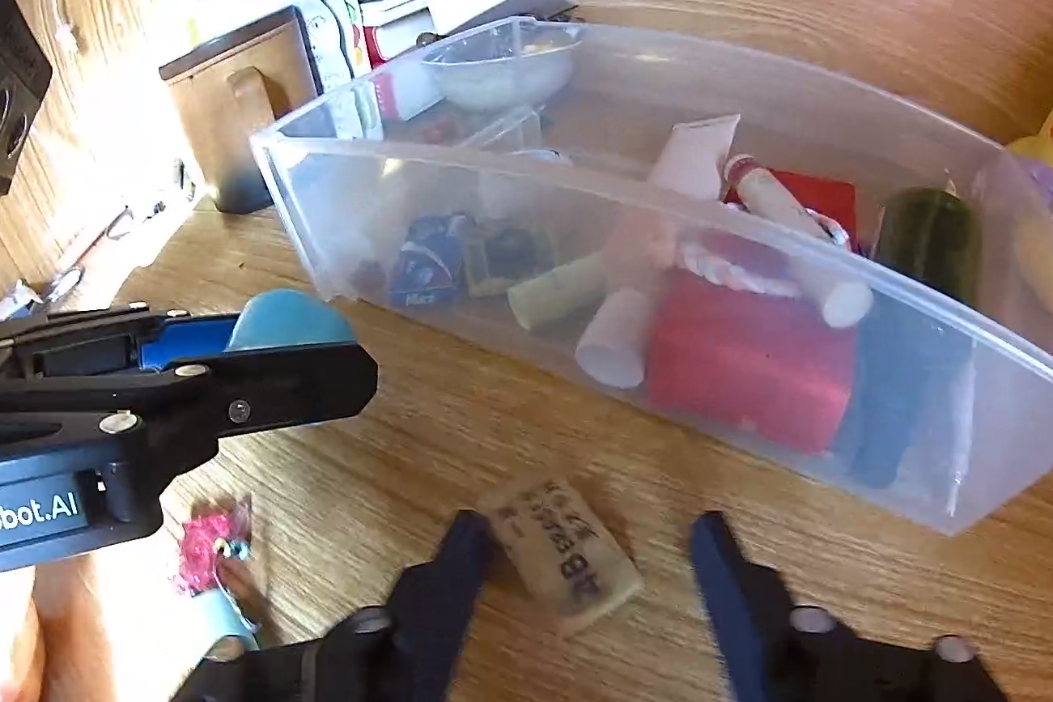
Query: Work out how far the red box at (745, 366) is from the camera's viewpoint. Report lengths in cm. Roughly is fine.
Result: 11
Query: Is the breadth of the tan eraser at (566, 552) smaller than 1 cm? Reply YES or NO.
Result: NO.
